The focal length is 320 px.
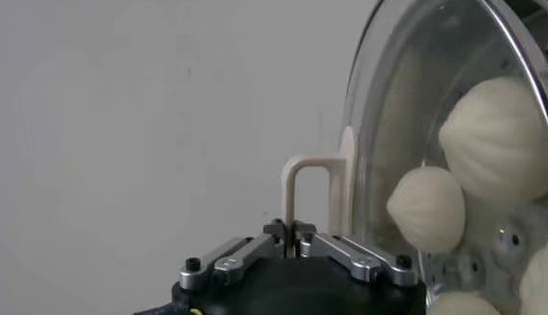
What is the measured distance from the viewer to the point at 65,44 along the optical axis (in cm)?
50.6

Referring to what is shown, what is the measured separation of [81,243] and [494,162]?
1.953ft

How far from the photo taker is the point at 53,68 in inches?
20.09

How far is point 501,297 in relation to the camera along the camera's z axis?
223mm

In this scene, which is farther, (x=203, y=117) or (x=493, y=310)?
(x=203, y=117)

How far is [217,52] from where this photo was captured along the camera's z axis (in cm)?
50.7

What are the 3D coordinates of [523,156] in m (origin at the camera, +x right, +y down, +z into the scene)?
(0.134, -0.001, 0.169)

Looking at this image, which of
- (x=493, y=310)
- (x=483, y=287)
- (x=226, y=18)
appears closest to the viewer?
(x=493, y=310)

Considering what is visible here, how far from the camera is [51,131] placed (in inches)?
20.51

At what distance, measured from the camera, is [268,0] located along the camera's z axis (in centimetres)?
50.1

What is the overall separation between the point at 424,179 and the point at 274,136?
0.917 ft

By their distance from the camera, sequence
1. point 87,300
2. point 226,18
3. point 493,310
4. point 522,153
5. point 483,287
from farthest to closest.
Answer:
point 87,300 → point 226,18 → point 483,287 → point 493,310 → point 522,153

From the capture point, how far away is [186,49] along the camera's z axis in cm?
50.7

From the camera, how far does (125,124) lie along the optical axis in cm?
51.7

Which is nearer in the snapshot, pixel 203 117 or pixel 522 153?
pixel 522 153

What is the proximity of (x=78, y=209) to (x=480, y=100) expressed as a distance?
582 millimetres

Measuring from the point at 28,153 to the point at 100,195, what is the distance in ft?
0.459

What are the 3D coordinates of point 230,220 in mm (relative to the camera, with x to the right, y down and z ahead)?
(-73, 106, 533)

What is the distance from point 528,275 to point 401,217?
135mm

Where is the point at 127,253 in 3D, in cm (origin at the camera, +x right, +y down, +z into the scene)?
(-25.0, 16.3, 53.8)

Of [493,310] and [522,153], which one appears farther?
[493,310]

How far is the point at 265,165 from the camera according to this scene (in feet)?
1.722
